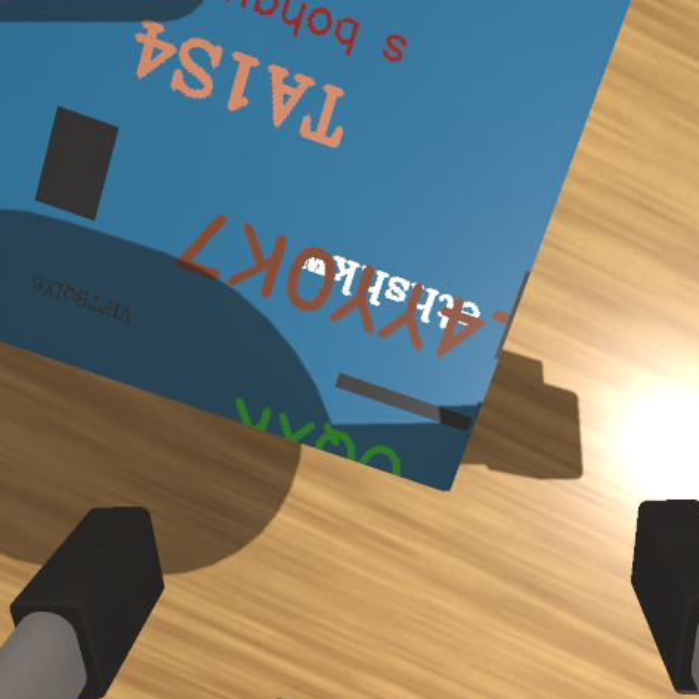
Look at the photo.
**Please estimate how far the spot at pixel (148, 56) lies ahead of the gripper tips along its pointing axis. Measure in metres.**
0.027 metres forward.

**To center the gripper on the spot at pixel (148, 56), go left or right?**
My answer: left.

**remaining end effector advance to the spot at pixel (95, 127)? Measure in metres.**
0.025 metres or so.

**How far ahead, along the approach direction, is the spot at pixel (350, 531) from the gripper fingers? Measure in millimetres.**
About 29 millimetres along the axis.

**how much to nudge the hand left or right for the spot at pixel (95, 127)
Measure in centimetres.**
5.3 centimetres to the left, more or less.

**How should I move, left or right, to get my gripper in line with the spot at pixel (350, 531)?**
Left, judging by the image.

